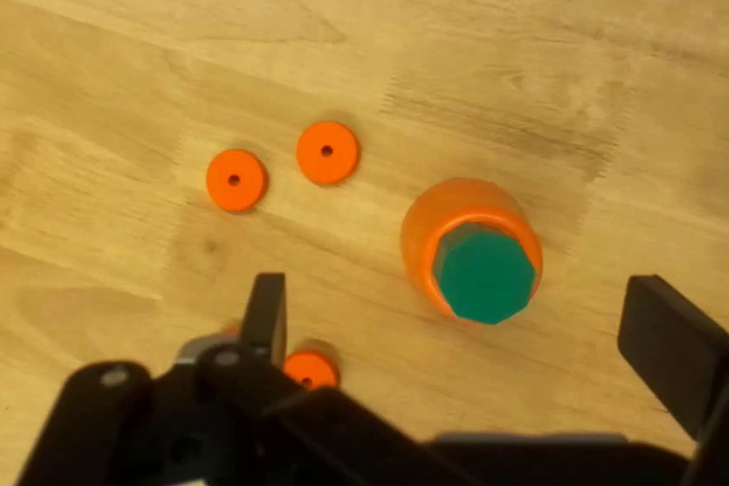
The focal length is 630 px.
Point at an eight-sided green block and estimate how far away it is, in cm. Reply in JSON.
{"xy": [482, 269], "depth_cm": 27.4}
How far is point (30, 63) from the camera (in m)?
0.396
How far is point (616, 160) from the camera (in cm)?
36.3
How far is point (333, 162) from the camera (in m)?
0.370
